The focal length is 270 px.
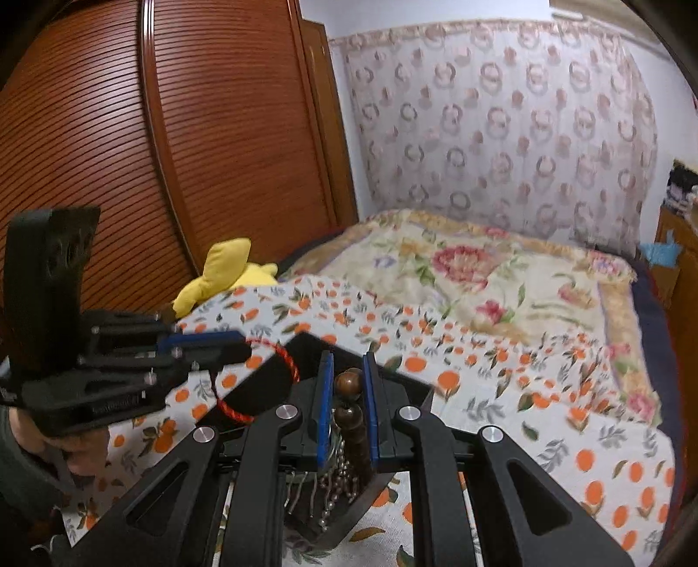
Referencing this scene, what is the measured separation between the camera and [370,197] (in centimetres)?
223.3

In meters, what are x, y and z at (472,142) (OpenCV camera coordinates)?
(0.855, -1.034, 1.478)

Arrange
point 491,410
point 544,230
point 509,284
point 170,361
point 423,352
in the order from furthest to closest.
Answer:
point 544,230, point 509,284, point 423,352, point 491,410, point 170,361

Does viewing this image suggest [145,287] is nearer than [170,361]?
No

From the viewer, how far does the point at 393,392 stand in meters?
0.093

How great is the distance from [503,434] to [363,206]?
2.328 meters

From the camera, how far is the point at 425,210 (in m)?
1.990

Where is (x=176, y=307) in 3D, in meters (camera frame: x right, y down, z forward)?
(-0.382, 0.030, 0.515)

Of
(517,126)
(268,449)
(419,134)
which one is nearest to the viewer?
(268,449)

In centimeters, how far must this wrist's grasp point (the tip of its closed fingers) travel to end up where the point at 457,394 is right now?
14.2

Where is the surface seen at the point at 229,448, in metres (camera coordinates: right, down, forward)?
(-0.035, 0.046, 0.065)

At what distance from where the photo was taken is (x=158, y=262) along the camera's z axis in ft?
2.346

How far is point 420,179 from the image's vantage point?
73.47 inches

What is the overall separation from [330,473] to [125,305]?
83.9 centimetres

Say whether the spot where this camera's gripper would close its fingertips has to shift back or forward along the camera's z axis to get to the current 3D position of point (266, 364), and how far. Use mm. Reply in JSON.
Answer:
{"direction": "forward", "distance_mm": 83}

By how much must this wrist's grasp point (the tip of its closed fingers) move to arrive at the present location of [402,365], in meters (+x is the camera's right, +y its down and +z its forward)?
(0.053, 0.034, 0.128)

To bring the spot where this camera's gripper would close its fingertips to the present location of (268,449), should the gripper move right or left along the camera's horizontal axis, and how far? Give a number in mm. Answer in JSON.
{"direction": "left", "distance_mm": 23}

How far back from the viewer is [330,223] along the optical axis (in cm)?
130.9

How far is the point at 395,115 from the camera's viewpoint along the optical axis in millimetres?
1669

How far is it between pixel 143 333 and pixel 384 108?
2.146 meters

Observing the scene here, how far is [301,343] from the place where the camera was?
0.777ft

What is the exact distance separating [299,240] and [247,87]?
2.338 ft

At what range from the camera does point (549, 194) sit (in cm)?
132.9

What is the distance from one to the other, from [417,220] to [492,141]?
92.4 cm

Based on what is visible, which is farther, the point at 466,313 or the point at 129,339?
the point at 466,313

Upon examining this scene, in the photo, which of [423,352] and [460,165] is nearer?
[423,352]

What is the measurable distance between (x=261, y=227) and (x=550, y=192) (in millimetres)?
1769
